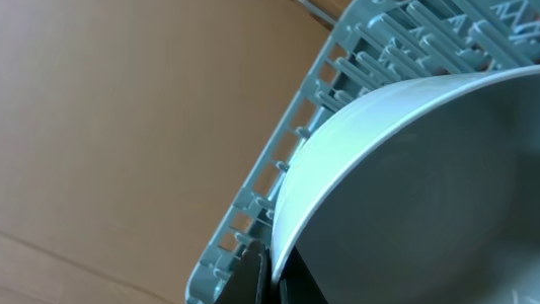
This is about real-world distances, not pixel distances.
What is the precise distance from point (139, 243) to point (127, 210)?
0.231 ft

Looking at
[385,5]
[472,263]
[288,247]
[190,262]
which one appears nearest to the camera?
[288,247]

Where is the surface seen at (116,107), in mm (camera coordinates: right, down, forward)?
(-281, -81, 597)

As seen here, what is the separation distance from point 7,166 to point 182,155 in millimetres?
289

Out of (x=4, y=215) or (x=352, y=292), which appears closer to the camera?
(x=352, y=292)

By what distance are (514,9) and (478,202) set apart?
29.2cm

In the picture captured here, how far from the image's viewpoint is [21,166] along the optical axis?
561 millimetres

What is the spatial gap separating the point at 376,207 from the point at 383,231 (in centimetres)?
1.1

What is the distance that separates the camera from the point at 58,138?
0.573m

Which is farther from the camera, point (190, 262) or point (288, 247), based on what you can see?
point (190, 262)

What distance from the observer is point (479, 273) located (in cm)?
12.3

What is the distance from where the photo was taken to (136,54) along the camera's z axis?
59.7 cm

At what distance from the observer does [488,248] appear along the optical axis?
0.124m

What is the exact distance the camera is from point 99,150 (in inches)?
23.49

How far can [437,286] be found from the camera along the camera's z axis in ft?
0.417

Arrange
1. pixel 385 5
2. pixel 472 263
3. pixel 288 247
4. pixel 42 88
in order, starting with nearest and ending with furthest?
1. pixel 288 247
2. pixel 472 263
3. pixel 385 5
4. pixel 42 88

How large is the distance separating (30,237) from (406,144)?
673mm

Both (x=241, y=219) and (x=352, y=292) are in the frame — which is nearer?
(x=352, y=292)

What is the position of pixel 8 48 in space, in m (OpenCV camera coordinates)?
(-0.433, -0.172, 0.536)

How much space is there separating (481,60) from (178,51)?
49.8 centimetres

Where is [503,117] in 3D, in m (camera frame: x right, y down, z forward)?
(0.077, -0.012, 0.107)

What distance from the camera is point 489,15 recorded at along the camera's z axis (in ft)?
1.010

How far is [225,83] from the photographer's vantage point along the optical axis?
655mm
